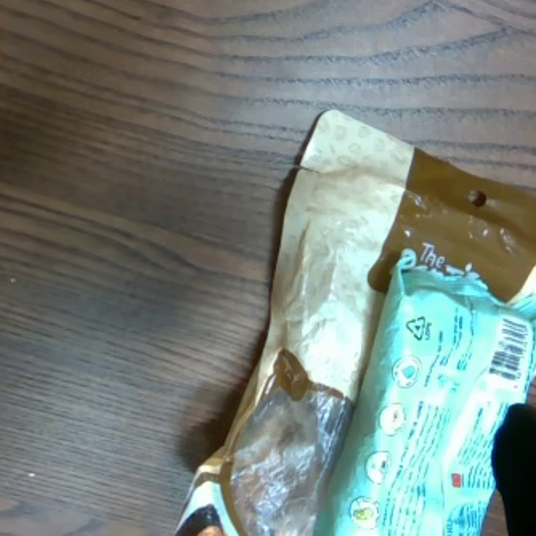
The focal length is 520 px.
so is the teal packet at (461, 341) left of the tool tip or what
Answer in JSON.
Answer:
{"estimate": false}
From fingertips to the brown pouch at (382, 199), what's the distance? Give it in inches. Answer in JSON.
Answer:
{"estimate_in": 5.7}
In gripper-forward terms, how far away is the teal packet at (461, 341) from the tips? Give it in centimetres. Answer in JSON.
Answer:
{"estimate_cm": 9.7}
